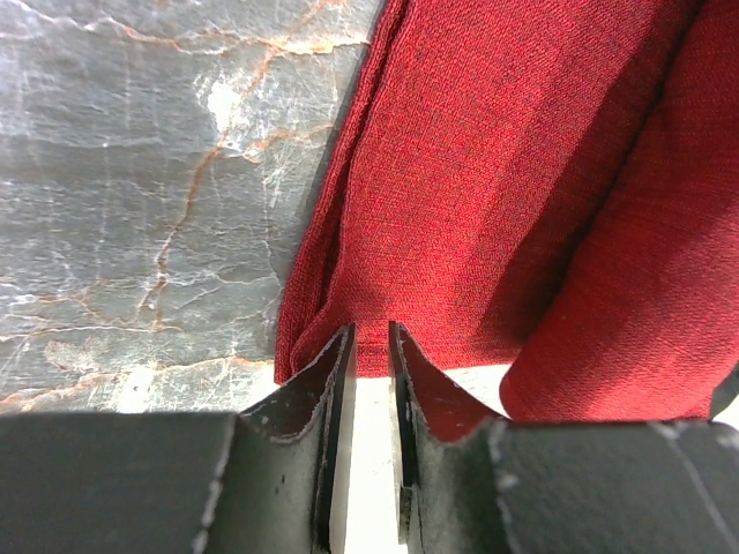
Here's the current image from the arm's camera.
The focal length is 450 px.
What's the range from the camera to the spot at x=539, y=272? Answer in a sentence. The spot at x=539, y=272 has a depth from the camera of 7.6 inches.
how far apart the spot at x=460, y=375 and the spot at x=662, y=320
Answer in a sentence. The direct distance between the spot at x=460, y=375 and the spot at x=662, y=320 works out to 3.4 inches.
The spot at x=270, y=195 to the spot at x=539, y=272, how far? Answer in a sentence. Taking depth into account, the spot at x=270, y=195 and the spot at x=539, y=272 are 5.0 inches apart.
